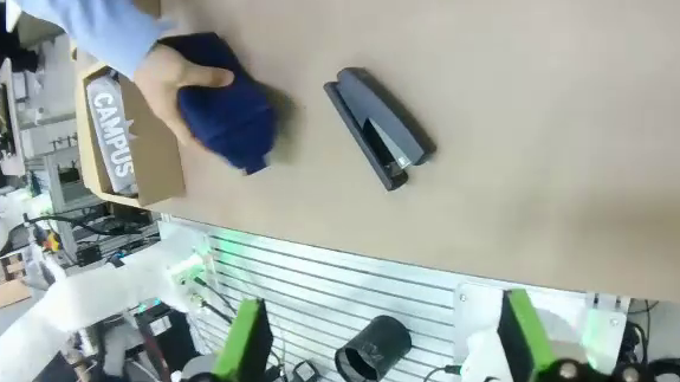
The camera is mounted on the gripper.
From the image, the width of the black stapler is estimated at 5 centimetres.
